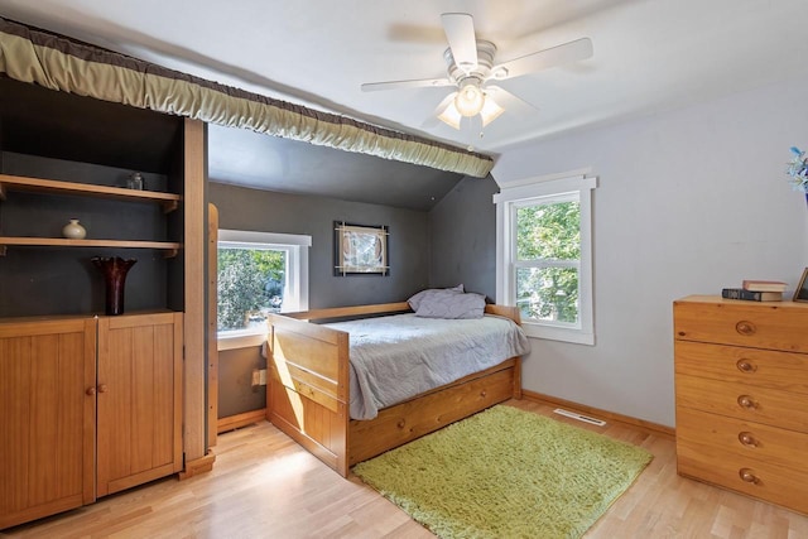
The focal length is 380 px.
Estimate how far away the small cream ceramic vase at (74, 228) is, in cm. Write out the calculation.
Edge pixels: (62, 231), (86, 231)
Actual span ≈ 12.7 cm
Span in pixels = 86 - 62 = 24 px
Depth = focal length × actual span / span in pixels = 380 × 12.7 / 24 = 201.1 cm
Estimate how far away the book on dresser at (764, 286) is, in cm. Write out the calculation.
Edge pixels: (741, 285), (786, 286)
Actual span ≈ 23.8 cm
Span in pixels = √((786 - 741)² + (286 - 285)²) = 45 px
Depth = focal length × actual span / span in pixels = 380 × 23.8 / 45 = 201.0 cm
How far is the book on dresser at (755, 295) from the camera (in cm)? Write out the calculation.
Edge pixels: (721, 292), (782, 297)
Actual span ≈ 32.5 cm
Span in pixels = √((782 - 721)² + (297 - 292)²) = 61 px
Depth = focal length × actual span / span in pixels = 380 × 32.5 / 61 = 202.5 cm
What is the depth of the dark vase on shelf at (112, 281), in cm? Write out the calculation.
Edge pixels: (113, 256), (113, 315)
Actual span ≈ 31.7 cm
Span in pixels = 315 - 256 = 59 px
Depth = focal length × actual span / span in pixels = 380 × 31.7 / 59 = 204.2 cm
